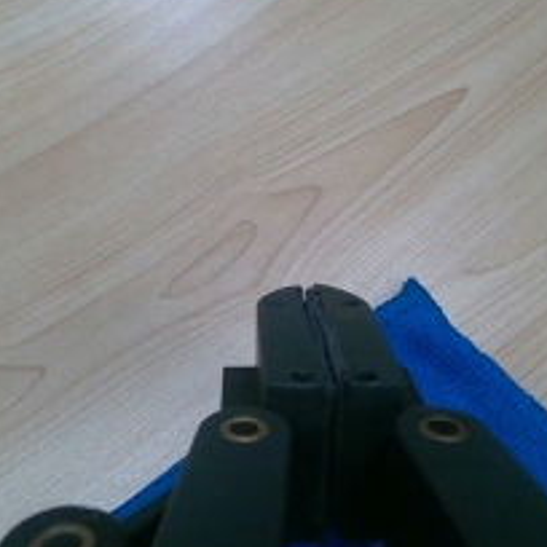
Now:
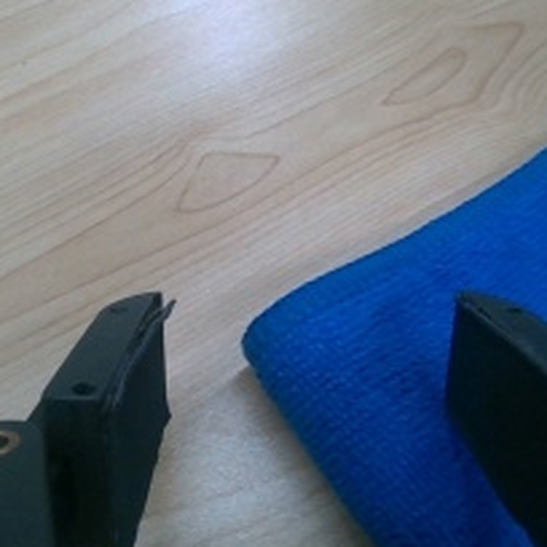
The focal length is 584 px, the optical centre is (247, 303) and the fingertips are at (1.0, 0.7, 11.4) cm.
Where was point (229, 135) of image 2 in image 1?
out of view
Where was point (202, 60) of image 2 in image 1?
out of view
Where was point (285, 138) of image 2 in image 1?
[55, 344]
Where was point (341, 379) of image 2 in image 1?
out of view
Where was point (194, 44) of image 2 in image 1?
out of view
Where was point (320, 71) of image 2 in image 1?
[103, 258]
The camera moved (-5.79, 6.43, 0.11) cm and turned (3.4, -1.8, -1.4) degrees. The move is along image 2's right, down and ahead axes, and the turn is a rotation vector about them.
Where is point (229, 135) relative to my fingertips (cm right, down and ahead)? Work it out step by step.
In image 1: out of view, so can't triangulate
Depth ≈ 15.8 cm
Right of the camera = (x - centre x) · depth / focal length = (229 - 247) · 15.8 / 584 = -0.5 cm
Down from the camera = (y - centre y) · depth / focal length = (135 - 303) · 15.8 / 584 = -4.5 cm
Offset = (right, down, depth) - fingertips = (-0.5, -4.5, 15.8) - (1.0, 0.7, 11.4) = (-1.5, -5.2, 4.4) cm
Between the fingers? no
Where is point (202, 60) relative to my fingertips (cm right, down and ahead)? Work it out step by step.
In image 1: out of view, so can't triangulate
Depth ≈ 17.0 cm
Right of the camera = (x - centre x) · depth / focal length = (202 - 247) · 17.0 / 584 = -1.3 cm
Down from the camera = (y - centre y) · depth / focal length = (60 - 303) · 17.0 / 584 = -7.1 cm
Offset = (right, down, depth) - fingertips = (-1.3, -7.1, 17.0) - (1.0, 0.7, 11.4) = (-2.3, -7.8, 5.6) cm
Between the fingers? no
